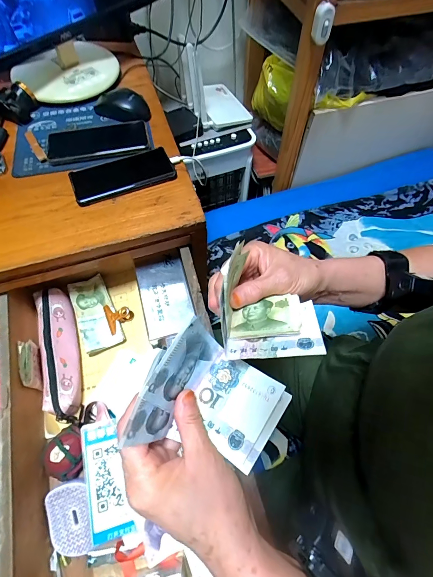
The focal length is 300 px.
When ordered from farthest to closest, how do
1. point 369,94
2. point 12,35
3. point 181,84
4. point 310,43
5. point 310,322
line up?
point 181,84
point 369,94
point 310,43
point 12,35
point 310,322

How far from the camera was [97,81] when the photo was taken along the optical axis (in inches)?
23.76

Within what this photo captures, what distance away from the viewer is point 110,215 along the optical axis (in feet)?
1.517

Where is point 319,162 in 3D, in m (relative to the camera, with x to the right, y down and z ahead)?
(0.305, -0.371, 0.901)

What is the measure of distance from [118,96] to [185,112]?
0.322 m

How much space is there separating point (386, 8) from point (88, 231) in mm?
696

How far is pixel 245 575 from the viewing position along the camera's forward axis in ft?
0.687

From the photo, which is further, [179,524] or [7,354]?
[7,354]

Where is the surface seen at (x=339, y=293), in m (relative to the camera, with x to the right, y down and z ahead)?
(0.144, 0.007, 0.355)

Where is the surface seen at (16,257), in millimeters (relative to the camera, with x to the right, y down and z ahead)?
(-277, -43, 425)

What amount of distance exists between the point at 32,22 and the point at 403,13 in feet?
2.273

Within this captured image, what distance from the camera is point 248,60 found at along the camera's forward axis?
839 millimetres

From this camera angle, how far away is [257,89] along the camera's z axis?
0.858 meters

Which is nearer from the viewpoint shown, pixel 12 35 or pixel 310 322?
pixel 310 322

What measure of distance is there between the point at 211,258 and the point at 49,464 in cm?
51.9

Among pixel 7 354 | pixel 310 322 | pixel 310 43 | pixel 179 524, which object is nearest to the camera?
pixel 179 524

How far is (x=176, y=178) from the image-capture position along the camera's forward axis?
49.9 centimetres

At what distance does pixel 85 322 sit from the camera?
1.698 feet

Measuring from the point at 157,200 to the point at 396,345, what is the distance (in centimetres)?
37.9

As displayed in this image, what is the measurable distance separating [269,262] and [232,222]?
1.826 ft

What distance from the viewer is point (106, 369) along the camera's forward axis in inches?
20.11

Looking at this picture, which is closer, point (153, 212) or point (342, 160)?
point (153, 212)

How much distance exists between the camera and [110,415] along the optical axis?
0.463 m
